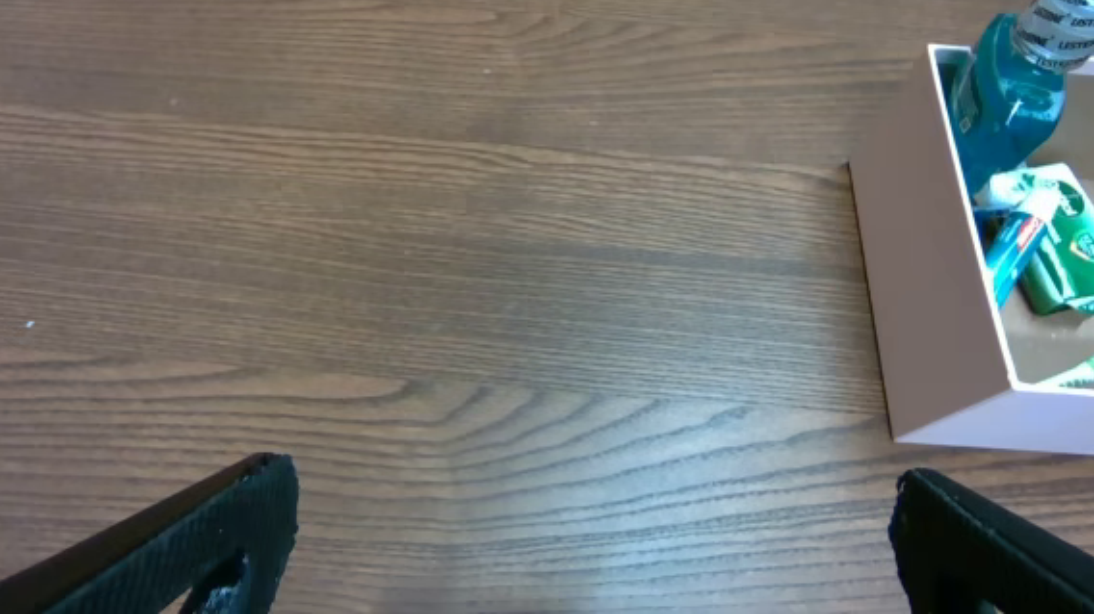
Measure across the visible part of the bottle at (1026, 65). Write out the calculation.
Real span ≈ 4.4 cm
Edges: (983, 36), (1064, 92)
Span in pixels = √((1064 - 983)² + (92 - 36)²) = 98 px
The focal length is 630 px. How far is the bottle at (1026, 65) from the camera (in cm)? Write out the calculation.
Depth = focal length · real span / span in pixels = 630 · 4.4 / 98 = 28.3 cm
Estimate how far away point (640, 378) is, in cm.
34.2
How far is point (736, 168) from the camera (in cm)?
40.8
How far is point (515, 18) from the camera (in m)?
0.459
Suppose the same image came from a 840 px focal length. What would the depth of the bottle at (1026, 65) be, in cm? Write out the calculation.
Depth = focal length · real span / span in pixels = 840 · 4.4 / 98 = 37.7 cm
